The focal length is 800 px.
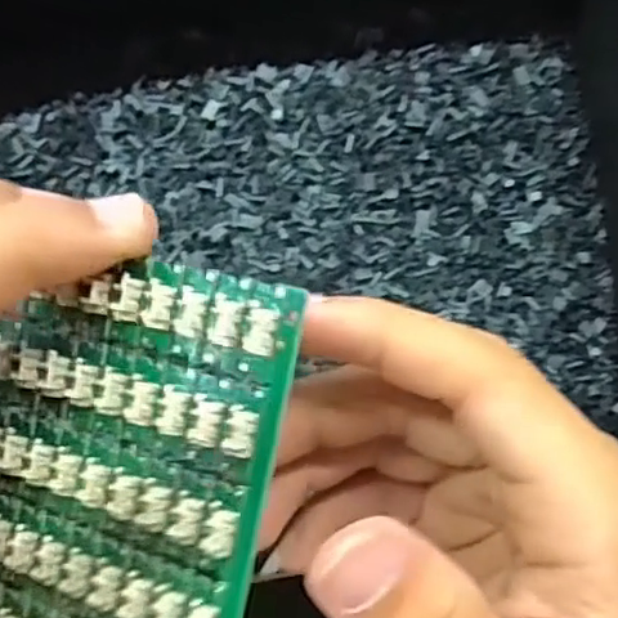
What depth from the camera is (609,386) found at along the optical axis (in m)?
0.279

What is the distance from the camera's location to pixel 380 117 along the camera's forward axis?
28.6 cm

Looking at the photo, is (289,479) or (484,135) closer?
(289,479)

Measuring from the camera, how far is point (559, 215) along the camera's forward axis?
0.926ft

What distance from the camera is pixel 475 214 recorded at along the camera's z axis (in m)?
0.282

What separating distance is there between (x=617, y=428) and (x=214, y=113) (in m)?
0.179

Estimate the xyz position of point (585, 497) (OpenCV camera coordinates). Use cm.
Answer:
(5.2, 3.5, 14.2)

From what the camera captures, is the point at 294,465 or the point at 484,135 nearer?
the point at 294,465

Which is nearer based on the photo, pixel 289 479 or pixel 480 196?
pixel 289 479

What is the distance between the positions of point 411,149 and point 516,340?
0.247 ft

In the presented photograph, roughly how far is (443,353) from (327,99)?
0.160 m

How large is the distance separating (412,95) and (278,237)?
0.230ft

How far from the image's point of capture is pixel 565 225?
282 mm

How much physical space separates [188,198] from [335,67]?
0.068 meters

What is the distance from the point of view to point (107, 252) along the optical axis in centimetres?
15.0

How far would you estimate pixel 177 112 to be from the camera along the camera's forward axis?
288 millimetres

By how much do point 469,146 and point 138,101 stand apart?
11.4 cm

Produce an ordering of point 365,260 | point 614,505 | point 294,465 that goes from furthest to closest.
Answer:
point 365,260
point 294,465
point 614,505

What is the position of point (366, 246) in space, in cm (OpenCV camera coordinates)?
(2.1, -2.0, 27.9)

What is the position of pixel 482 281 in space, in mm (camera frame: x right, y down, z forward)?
(61, -9, 280)

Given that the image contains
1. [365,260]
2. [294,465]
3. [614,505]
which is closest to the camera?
[614,505]

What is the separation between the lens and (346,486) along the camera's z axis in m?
0.191

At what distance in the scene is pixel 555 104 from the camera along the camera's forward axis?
28.8 centimetres
